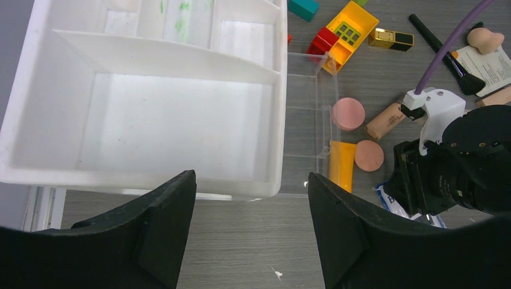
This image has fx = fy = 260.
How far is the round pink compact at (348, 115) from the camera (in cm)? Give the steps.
Actual span ≈ 5.7 cm
Edges: (348, 97), (348, 130)
Span in pixels = 130 - 97 = 33 px
Depth = focal length · actual span / span in pixels = 260 · 5.7 / 33 = 44.9 cm
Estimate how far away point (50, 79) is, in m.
0.17
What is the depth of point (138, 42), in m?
0.18
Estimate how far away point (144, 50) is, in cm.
18.5
